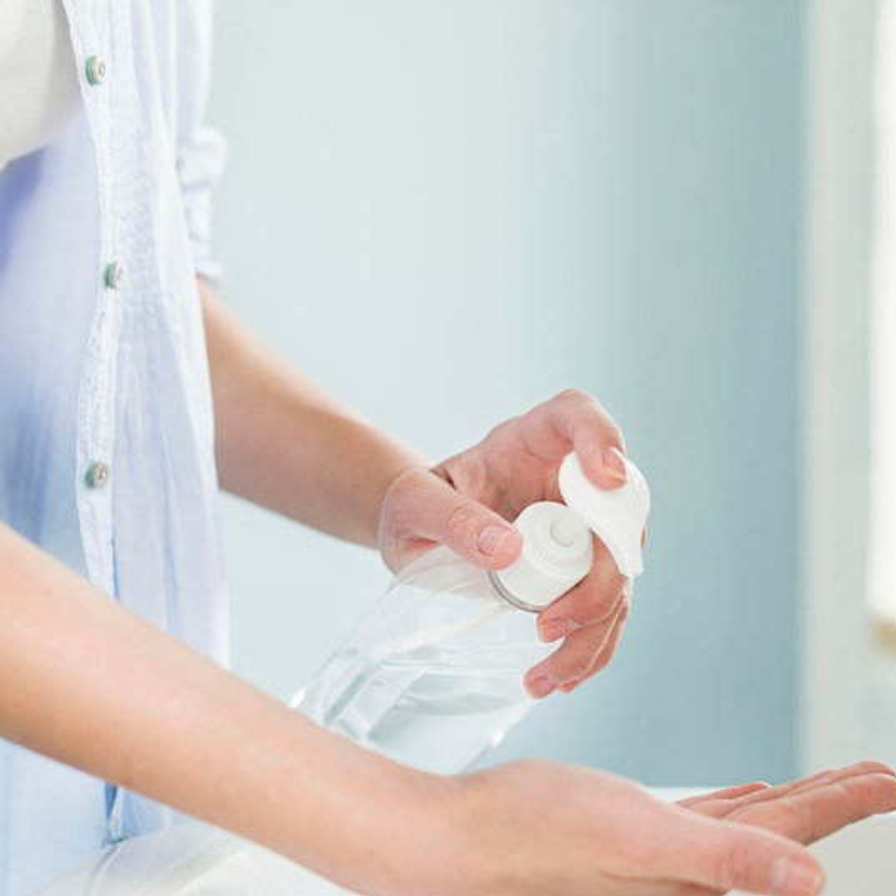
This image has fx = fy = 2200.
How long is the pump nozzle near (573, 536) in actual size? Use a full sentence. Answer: In the real world, the longest dimension of the pump nozzle near (573, 536) is about 2.6 inches.
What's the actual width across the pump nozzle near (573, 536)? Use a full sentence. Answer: Measured across, the pump nozzle near (573, 536) comes to 1.6 inches.
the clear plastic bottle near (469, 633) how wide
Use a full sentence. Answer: Width-wise, the clear plastic bottle near (469, 633) comes in at 3.1 inches.
